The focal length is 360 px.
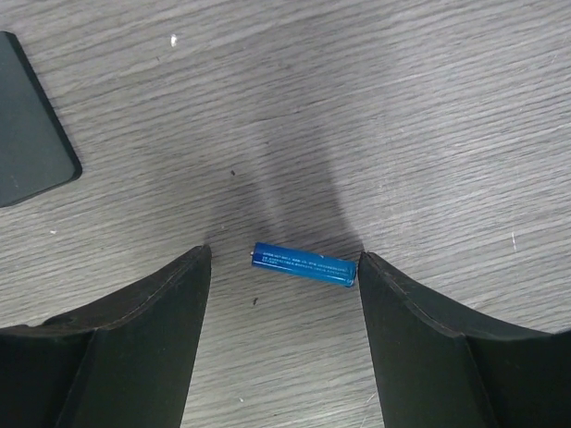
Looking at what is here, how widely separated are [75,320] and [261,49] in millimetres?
109

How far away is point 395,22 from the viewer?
0.13 meters

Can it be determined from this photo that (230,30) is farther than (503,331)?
Yes

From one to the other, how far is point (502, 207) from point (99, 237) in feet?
0.55

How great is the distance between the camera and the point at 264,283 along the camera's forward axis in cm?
15.5

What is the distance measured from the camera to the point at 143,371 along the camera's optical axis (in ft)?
0.28

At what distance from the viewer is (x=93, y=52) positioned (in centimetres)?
13.5

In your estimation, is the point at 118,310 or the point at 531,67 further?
the point at 531,67

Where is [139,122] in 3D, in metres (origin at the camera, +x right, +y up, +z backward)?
(-0.056, 0.035, -0.140)

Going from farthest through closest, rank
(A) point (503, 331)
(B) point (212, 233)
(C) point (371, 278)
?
(B) point (212, 233) > (C) point (371, 278) > (A) point (503, 331)

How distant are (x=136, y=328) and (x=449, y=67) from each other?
0.455 feet

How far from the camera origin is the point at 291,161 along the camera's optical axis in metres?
0.14

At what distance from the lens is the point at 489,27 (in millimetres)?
135

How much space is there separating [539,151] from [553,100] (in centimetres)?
2.0

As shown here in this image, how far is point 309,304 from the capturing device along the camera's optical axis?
0.16 metres

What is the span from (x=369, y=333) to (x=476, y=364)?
7.5 centimetres

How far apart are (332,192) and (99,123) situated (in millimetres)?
95

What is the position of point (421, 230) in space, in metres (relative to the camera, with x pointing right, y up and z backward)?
(0.057, -0.007, -0.151)

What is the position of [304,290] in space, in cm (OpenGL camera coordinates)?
(0.8, -3.3, -15.6)

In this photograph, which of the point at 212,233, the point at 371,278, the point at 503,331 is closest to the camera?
the point at 503,331

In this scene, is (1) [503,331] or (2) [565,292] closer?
(1) [503,331]

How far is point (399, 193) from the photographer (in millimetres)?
148

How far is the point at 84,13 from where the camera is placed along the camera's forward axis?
13.2 centimetres
